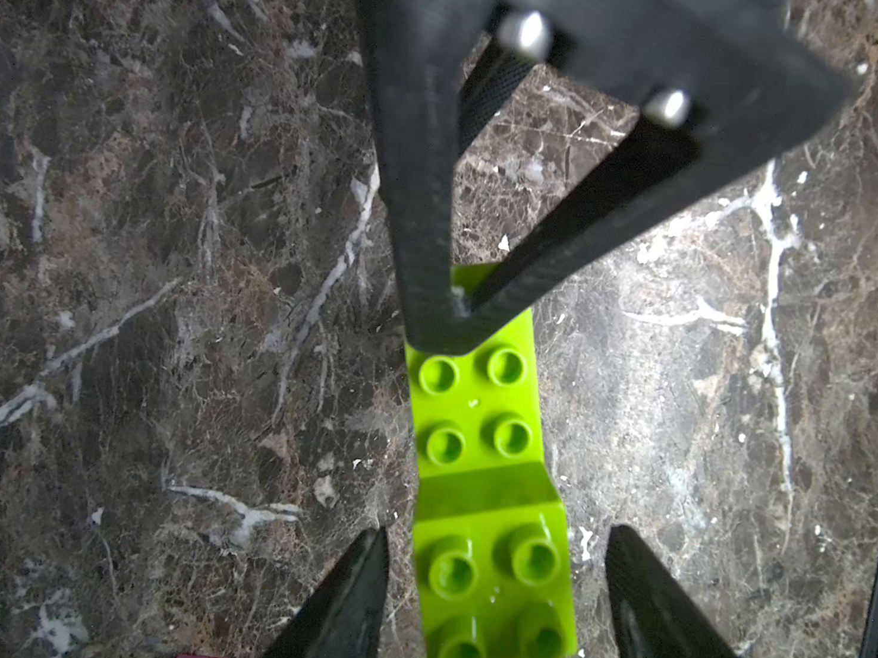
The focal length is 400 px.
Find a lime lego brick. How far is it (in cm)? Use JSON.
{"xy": [490, 519], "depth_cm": 8.4}
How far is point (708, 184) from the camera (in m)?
0.06
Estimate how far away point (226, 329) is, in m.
0.22
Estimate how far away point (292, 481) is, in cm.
22.2
